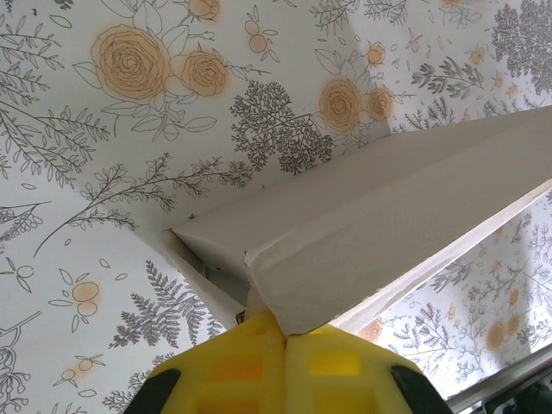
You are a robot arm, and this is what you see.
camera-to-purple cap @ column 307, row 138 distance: not found
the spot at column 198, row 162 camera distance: 209 millimetres
